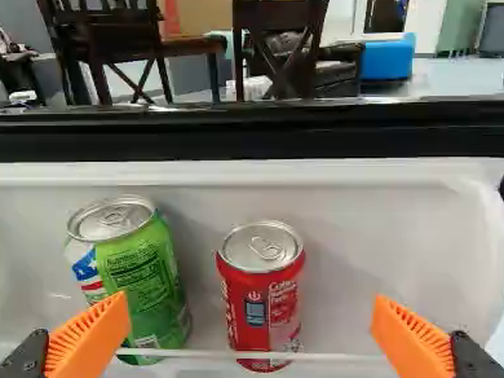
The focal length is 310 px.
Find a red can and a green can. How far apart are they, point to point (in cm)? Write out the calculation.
Red can: pixel (260, 258), depth: about 18.6 cm
Green can: pixel (119, 245), depth: about 18.0 cm
Offset across the image: about 8.3 cm
Depth offset = 18.6 - 18.0 = 0.6 cm
Straight-line distance = sqrt(offset across the image^2 + depth offset^2) = sqrt(8.3^2 + 0.6^2) = 8.3 cm
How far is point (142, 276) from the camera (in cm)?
19.1
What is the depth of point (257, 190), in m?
0.21
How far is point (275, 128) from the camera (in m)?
0.19
